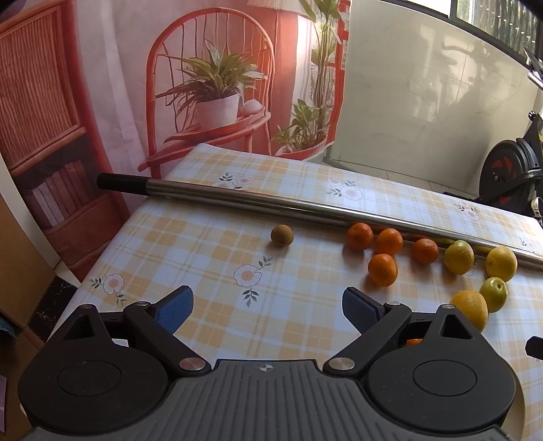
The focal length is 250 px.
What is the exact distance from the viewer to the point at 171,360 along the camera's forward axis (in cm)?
6.1

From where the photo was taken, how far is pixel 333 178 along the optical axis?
0.437 metres

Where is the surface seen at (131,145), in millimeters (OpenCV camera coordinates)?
(-297, -186, 481)

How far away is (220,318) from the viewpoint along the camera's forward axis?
24.7 cm

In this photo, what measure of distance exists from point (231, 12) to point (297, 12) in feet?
0.895

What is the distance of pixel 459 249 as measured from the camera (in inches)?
10.40

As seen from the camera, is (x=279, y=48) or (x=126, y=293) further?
(x=279, y=48)

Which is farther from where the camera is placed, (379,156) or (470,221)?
(379,156)

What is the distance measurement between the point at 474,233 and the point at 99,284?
590 millimetres

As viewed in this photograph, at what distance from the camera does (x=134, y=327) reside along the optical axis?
0.251ft

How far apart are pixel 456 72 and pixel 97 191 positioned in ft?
5.243

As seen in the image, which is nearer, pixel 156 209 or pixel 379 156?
pixel 156 209

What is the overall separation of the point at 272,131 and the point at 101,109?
575mm

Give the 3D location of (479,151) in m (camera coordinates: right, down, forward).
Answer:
(1.281, -0.471, 1.076)

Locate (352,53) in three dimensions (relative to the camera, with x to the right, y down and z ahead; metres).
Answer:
(0.416, -0.858, 0.967)

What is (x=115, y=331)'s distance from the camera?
85 millimetres

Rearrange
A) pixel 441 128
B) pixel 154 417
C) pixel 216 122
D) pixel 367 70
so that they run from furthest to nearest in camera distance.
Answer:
pixel 441 128 → pixel 367 70 → pixel 216 122 → pixel 154 417

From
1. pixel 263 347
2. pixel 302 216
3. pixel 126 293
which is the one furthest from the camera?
pixel 302 216

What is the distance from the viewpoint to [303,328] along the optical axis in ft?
0.790

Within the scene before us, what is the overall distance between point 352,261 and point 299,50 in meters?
0.742

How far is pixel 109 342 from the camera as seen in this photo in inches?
2.47

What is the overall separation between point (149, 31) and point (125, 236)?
41.4 cm

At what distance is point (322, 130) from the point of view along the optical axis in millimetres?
1017
